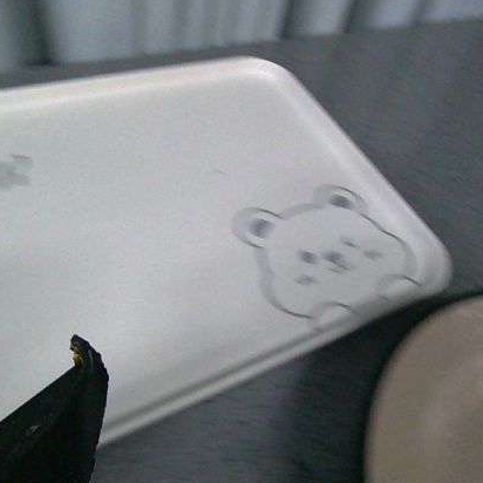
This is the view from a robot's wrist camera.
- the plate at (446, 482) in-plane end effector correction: Right by 7.6 cm, down by 11.5 cm.
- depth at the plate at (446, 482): 20.7 cm.
